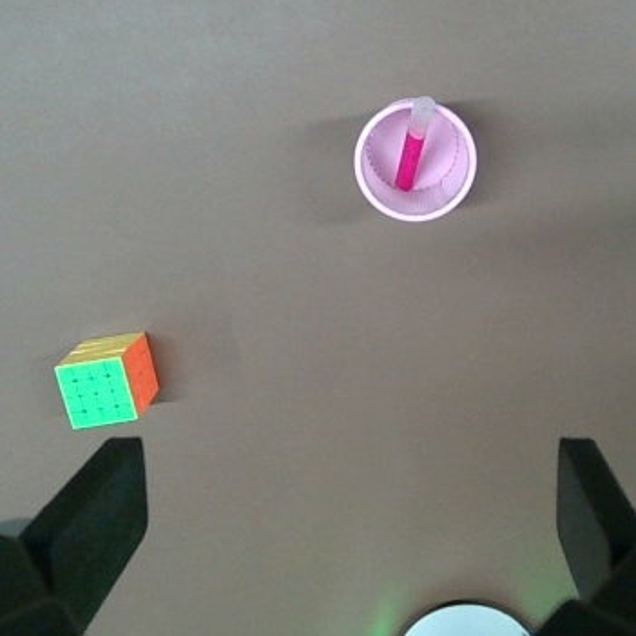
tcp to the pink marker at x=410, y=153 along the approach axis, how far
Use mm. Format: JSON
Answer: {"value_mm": 401}
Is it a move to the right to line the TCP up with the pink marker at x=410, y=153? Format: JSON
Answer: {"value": true}
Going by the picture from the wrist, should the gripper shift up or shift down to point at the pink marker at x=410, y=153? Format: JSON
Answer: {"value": "up"}
